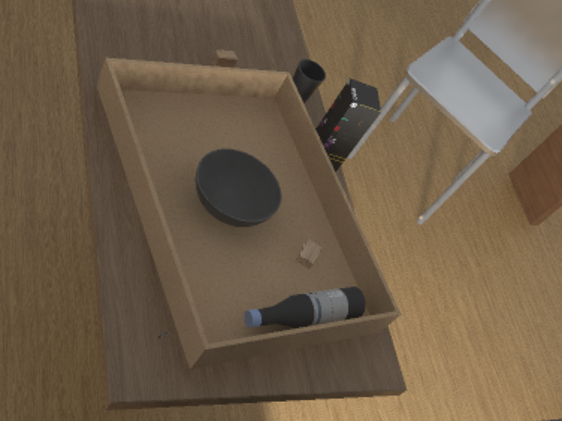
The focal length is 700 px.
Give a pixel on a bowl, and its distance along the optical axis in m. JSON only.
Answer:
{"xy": [236, 188], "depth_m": 1.375}

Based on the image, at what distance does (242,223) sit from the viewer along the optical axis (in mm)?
1262

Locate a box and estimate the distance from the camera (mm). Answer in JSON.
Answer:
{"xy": [349, 120], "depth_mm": 1419}

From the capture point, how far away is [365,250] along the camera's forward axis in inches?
52.73

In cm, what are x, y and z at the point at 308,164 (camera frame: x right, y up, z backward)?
(6.1, 9.5, -149.0)

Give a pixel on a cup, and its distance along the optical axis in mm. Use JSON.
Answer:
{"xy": [308, 78], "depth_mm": 1543}

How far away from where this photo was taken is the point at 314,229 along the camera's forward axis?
140.8 cm

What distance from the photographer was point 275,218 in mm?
1380

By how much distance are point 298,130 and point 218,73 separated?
201mm

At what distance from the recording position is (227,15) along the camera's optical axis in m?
1.701

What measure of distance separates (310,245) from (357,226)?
102 mm

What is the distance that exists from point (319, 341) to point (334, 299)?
80mm

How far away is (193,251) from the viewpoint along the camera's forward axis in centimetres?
125.1

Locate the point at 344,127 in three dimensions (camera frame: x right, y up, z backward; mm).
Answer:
(131, 167, -1436)

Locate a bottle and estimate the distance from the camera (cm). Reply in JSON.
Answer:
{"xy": [310, 309], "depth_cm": 120.7}

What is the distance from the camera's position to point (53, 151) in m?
2.188

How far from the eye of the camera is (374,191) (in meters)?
2.708

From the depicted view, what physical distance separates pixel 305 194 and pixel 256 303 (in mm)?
308
